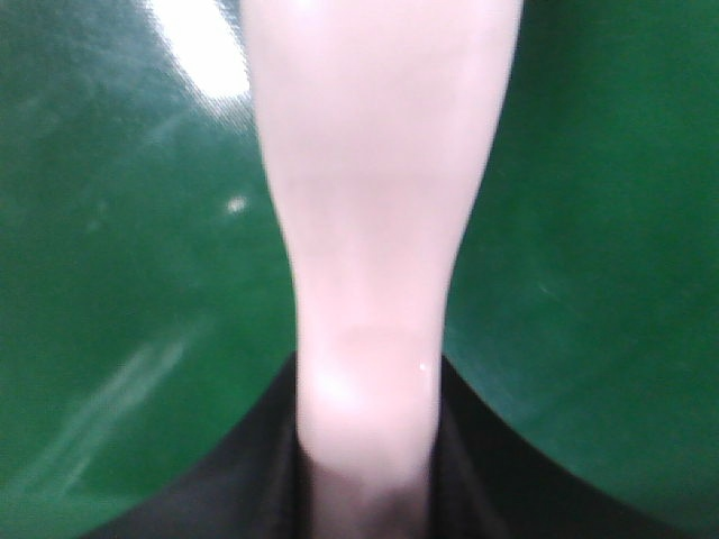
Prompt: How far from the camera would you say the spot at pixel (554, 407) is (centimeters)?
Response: It's about 19.0cm away.

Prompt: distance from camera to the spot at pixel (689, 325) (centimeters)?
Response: About 18.0cm from the camera.

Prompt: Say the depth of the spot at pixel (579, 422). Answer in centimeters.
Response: Around 19.2cm.

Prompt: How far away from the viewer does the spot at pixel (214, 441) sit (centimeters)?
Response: Close to 19.8cm.

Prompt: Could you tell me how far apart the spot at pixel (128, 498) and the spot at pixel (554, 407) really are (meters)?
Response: Roughly 0.157m.

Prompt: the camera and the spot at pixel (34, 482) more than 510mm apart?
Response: nope

